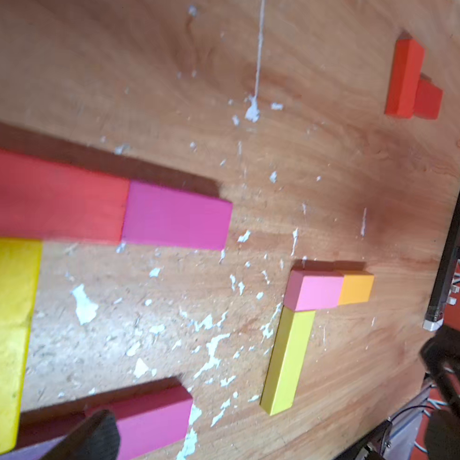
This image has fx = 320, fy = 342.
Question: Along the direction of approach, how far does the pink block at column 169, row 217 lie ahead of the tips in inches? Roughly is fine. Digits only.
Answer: 3

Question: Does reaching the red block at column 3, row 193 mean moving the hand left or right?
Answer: left

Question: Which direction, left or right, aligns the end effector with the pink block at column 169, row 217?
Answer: left

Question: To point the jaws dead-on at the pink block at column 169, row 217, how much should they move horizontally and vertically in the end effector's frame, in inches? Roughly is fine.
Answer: left 2; up 1

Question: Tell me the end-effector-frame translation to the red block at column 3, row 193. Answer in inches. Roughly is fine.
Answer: left 4; up 2; forward 2

